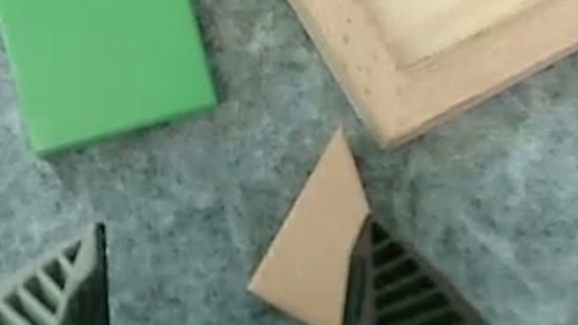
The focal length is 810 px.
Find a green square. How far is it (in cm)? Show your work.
Position in the image: (97, 22)
Opposite edges: (11, 62), (192, 15)
Size in the image = sqrt((192 - 11)^2 + (62 - 15)^2) = 187 px
Physical size: about 3.0 cm
Depth = focal length * physical size / size in the image = 810 * 3.0 / 187 = 13.0 cm
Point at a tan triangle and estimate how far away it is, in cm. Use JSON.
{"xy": [300, 273], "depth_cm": 13.3}
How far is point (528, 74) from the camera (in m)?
0.138
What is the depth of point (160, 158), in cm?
14.4
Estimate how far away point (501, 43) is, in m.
0.138
